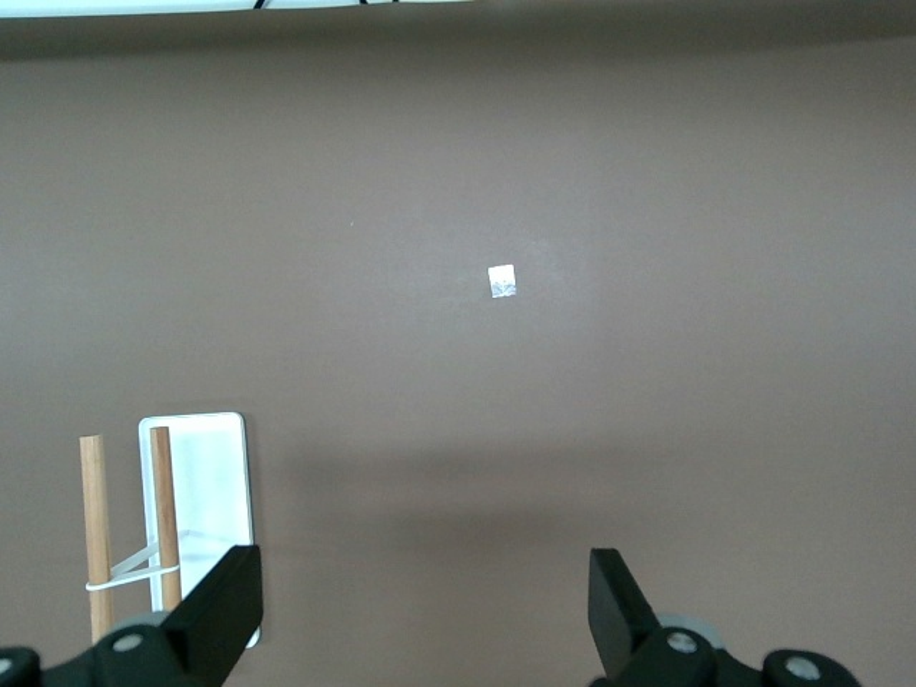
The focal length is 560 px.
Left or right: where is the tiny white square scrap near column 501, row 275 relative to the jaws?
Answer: right
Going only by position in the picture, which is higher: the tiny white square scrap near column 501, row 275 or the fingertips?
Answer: the tiny white square scrap near column 501, row 275
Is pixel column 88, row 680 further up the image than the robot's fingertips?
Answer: no
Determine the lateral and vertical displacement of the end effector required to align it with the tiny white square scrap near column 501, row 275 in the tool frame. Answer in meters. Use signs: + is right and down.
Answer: (0.049, -0.101)
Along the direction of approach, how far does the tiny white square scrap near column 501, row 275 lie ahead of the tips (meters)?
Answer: 0.402
